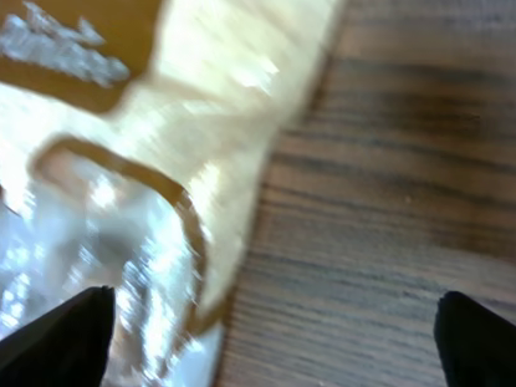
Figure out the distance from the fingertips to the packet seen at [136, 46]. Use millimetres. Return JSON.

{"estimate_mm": 89}

